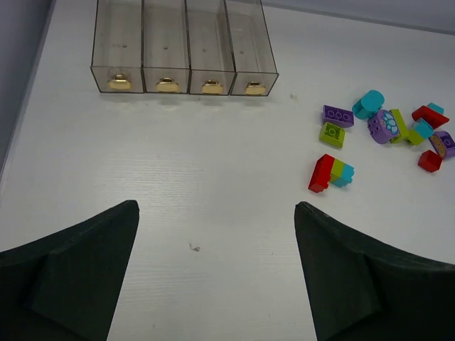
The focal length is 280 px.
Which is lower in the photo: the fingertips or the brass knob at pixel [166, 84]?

In the photo, the fingertips appear lower than the brass knob at pixel [166, 84].

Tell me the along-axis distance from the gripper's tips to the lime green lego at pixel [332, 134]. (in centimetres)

I'd say 30.7 centimetres.

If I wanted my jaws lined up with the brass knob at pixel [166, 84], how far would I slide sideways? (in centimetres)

Looks like 9.6 centimetres to the left.

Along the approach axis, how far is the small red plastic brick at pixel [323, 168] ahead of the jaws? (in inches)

Roughly 9.0 inches ahead of the tips.

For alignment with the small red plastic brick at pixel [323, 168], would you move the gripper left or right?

I'd say right.

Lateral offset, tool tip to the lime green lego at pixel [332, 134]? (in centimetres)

About 20.5 centimetres to the right.

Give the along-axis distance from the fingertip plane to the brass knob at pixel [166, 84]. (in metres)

About 0.341 metres along the axis.

